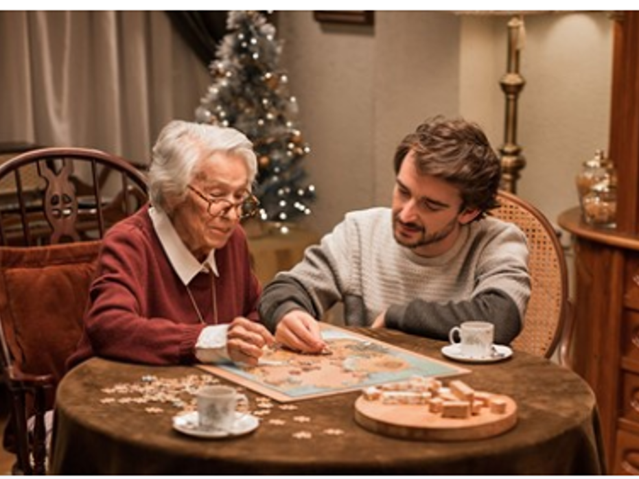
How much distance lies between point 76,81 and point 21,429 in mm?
2476

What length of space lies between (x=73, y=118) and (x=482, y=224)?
2605mm

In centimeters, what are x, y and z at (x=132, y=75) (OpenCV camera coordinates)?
(-71, -62, 535)

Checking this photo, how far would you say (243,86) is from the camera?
5.03 metres

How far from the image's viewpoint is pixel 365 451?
220 centimetres

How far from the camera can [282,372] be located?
2626 millimetres

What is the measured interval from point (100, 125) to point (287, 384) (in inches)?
116

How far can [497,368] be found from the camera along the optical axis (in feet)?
8.82

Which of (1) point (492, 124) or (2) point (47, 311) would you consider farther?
(1) point (492, 124)

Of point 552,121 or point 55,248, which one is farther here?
point 552,121

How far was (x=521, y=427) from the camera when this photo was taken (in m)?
2.33

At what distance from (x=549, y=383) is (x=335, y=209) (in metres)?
2.90

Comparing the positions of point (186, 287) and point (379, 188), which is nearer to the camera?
point (186, 287)

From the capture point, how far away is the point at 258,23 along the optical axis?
198 inches

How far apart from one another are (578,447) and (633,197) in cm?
171

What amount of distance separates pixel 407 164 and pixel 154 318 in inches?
23.8

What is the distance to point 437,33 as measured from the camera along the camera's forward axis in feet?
15.5

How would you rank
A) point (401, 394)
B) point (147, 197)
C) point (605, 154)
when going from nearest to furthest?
point (401, 394) < point (147, 197) < point (605, 154)

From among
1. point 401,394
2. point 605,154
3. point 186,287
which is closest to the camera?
point 401,394

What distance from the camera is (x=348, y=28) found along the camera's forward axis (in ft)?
17.2

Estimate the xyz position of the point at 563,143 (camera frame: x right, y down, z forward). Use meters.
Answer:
(0.80, -0.32, 4.63)

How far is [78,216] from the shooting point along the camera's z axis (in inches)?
162

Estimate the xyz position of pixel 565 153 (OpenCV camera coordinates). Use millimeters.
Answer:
(809, -283, 4626)
